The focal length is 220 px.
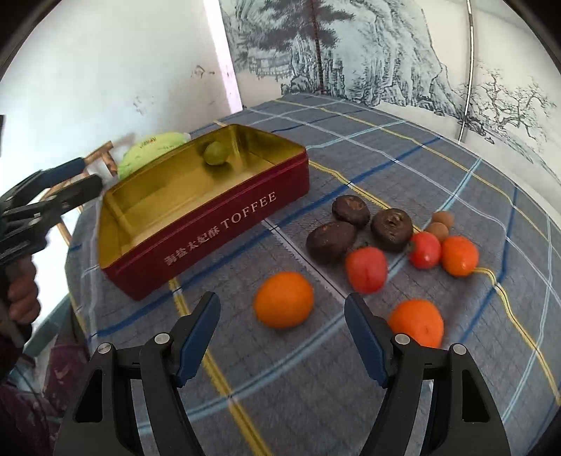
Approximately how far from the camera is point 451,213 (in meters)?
0.196

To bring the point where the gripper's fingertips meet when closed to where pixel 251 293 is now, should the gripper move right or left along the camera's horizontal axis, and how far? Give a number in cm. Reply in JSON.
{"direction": "left", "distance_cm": 2.4}

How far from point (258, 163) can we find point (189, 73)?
90.7cm

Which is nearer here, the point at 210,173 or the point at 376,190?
the point at 376,190

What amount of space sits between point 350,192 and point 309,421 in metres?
0.223

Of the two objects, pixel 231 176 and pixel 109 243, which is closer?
pixel 109 243

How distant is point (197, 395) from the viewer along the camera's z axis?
4.44 inches

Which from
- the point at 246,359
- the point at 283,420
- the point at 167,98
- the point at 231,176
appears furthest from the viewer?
the point at 167,98

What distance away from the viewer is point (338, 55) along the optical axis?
1.615 feet

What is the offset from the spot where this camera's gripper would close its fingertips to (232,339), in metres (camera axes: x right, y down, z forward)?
(-0.037, 0.038, 0.013)

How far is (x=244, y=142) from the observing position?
323 mm

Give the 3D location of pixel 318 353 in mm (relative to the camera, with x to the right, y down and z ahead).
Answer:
(25, 78, 129)

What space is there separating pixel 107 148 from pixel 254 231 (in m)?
0.825

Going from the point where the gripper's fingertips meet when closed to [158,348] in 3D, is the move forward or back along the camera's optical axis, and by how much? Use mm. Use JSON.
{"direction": "back", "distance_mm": 68}

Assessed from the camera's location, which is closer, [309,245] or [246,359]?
[246,359]

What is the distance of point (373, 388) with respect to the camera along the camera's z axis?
10.6cm

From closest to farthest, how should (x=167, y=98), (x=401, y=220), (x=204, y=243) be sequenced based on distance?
(x=401, y=220), (x=204, y=243), (x=167, y=98)

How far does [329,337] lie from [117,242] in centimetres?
24.0

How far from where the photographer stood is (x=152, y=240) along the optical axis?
0.508ft

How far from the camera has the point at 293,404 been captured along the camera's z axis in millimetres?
106

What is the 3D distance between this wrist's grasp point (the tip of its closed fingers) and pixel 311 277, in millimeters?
47

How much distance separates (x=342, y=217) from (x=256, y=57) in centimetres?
91.0

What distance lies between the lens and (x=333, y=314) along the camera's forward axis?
0.481 feet

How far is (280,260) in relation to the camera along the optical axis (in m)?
0.184

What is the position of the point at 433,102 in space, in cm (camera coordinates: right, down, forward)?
(43.3, -38.3, 40.8)

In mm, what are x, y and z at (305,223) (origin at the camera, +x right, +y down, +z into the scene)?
(23, -14, 210)

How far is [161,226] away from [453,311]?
0.315 meters
